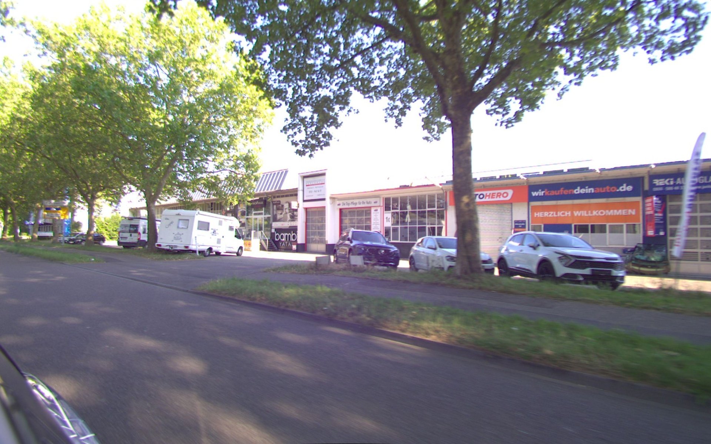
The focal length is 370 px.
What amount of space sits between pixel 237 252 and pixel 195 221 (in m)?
5.74

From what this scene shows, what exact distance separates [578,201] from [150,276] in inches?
839

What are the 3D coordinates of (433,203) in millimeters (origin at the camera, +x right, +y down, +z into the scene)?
(7142, -1450, 31572)

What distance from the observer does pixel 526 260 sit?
11176 mm

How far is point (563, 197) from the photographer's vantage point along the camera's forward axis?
2111 centimetres

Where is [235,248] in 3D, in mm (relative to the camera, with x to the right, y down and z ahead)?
(-8245, 1946, 26641)

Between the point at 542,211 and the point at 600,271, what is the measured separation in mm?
13603

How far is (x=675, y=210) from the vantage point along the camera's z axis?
1809 centimetres

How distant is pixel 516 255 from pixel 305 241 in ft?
83.0

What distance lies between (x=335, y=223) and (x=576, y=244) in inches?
957

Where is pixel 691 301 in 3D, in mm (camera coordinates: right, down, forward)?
(5873, 1349, 6344)

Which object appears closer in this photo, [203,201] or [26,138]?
[26,138]

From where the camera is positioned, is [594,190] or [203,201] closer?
[594,190]

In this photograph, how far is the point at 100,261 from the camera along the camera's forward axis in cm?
1900

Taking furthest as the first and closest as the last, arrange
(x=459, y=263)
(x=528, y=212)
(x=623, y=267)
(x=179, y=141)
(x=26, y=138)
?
1. (x=26, y=138)
2. (x=528, y=212)
3. (x=179, y=141)
4. (x=459, y=263)
5. (x=623, y=267)

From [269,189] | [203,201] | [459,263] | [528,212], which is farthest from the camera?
[203,201]

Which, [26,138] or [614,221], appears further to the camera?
[26,138]

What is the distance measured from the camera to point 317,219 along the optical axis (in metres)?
36.7

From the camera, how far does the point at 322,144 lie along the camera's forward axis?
44.9 ft

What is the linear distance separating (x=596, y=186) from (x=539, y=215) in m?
3.23

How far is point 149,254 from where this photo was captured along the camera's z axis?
71.5ft

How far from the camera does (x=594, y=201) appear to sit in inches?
793

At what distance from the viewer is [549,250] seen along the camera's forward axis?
32.8ft
